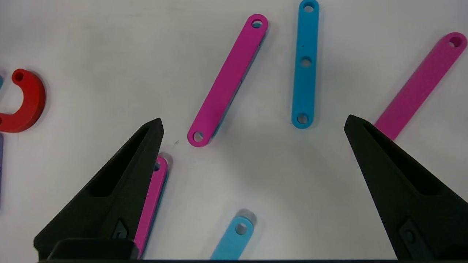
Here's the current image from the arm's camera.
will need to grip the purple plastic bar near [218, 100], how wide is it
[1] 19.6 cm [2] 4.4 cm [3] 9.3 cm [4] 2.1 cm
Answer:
[4]
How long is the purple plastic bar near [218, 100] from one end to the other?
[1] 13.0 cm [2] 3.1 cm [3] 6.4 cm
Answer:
[1]
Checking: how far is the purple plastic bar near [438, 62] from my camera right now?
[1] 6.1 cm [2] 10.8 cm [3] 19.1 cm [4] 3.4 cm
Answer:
[3]
